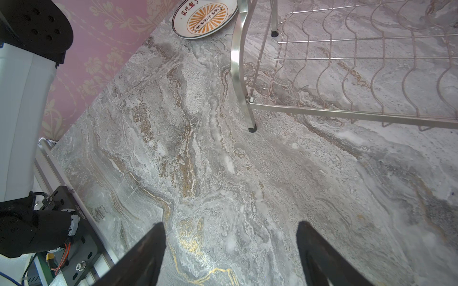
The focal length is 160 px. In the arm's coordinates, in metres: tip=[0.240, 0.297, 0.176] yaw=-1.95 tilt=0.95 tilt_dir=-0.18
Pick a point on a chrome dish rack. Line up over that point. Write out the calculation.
Chrome dish rack: at (388, 63)
Spot straight below the gripper: (259, 228)
Offset right in the image: about 0.240 m
Offset up in the image: about 0.241 m
Image right, in the arm's axes = (cos(yaw), sin(yaw)) = (cos(-1.95), sin(-1.95)) = (-0.370, -0.929)
Image up, in the arm's axes = (-sin(yaw), cos(yaw)) = (0.929, -0.370)
Move = offset right * image right + offset up * image up = 0.240 * (-0.370, -0.929) + 0.241 * (0.929, -0.370) = (0.135, -0.312) m
New position = tip + move = (0.240, 0.297) + (0.135, -0.312) = (0.375, -0.015) m
Length of the move = sqrt(0.135^2 + (-0.312)^2) = 0.340 m
Lined up to begin with (within 0.02 m)? 0.340 >= 0.02, so no
